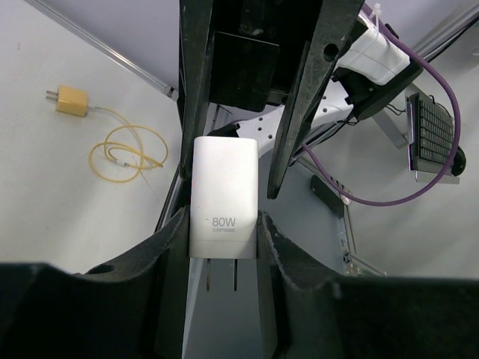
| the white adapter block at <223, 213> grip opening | 0.030 m |
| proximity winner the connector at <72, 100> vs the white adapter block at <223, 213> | the white adapter block |
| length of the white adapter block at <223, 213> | 0.054 m |
